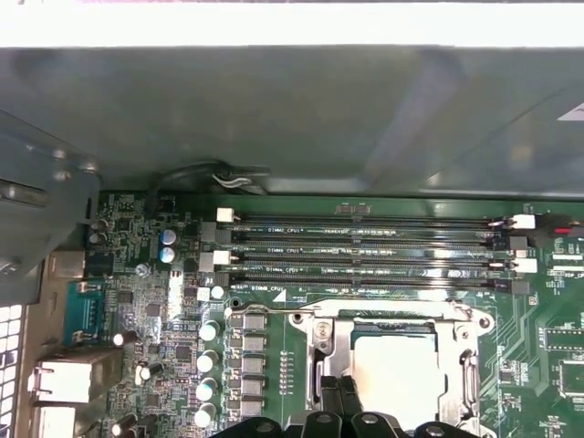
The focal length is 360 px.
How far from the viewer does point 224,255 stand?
0.169m

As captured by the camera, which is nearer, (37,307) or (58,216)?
(58,216)

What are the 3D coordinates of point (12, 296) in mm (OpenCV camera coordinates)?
(-114, 30, 146)

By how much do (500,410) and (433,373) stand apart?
0.041 metres

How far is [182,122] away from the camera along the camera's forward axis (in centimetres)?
10.6

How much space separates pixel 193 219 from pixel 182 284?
0.034 m

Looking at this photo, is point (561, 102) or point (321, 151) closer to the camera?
point (561, 102)

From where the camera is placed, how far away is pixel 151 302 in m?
0.187

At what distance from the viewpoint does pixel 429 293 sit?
0.182 meters

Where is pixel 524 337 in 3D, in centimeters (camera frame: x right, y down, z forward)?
(11.6, 5.7, 17.9)

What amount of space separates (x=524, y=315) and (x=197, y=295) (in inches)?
6.56

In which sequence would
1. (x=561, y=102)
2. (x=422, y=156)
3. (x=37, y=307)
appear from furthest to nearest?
1. (x=37, y=307)
2. (x=422, y=156)
3. (x=561, y=102)

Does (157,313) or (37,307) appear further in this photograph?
(157,313)

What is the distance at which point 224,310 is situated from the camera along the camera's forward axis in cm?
18.5

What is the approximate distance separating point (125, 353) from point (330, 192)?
0.441ft

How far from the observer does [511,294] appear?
6.46 inches

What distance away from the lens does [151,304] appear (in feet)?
0.612

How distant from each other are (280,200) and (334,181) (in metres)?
0.033

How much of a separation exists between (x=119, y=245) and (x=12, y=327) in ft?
0.193

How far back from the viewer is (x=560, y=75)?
0.070m

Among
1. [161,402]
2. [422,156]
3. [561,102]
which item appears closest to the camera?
[561,102]

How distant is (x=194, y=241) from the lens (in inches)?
7.46

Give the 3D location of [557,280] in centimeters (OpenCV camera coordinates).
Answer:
(13.5, 2.9, 18.2)
